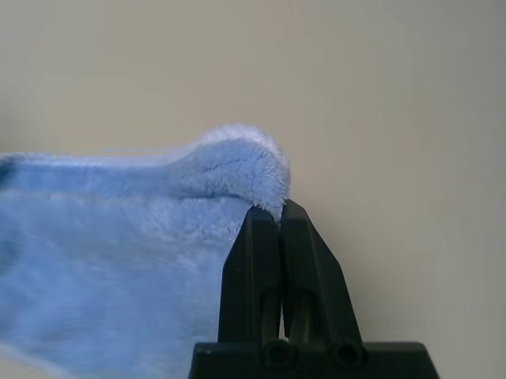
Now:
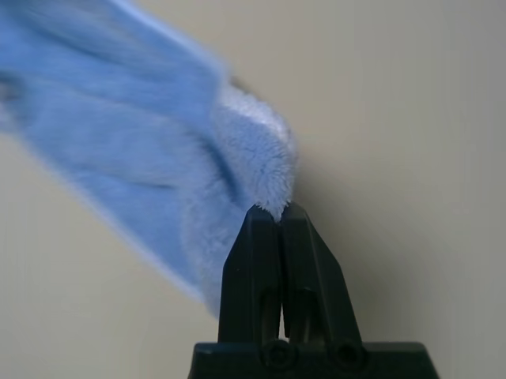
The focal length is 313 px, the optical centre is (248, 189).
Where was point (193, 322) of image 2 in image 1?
out of view
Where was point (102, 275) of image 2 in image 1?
out of view
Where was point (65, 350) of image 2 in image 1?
out of view
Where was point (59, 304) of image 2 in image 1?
out of view
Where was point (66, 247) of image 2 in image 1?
out of view
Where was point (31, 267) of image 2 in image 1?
out of view
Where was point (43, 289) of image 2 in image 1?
out of view
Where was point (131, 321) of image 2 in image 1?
out of view
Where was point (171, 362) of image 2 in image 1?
out of view
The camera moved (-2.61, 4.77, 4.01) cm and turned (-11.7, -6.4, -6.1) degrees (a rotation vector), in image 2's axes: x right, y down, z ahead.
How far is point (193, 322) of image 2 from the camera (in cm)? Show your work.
Same point in image 1: out of view, so can't triangulate
Estimated depth ~ 24.0 cm
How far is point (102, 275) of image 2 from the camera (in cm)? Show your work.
Same point in image 1: out of view, so can't triangulate
Estimated depth ~ 24.0 cm
